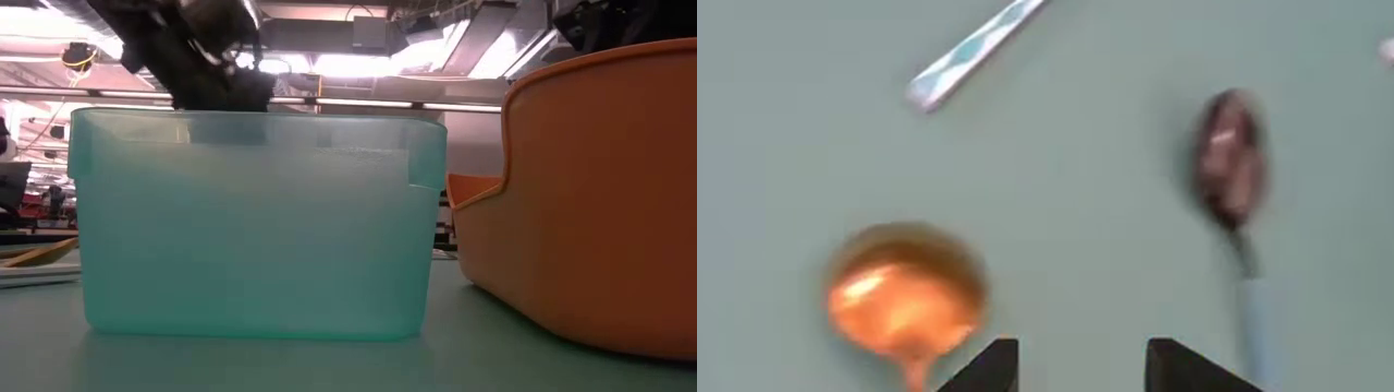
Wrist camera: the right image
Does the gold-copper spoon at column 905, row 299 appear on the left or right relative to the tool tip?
left
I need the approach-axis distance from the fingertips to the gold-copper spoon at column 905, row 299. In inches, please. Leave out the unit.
3.7
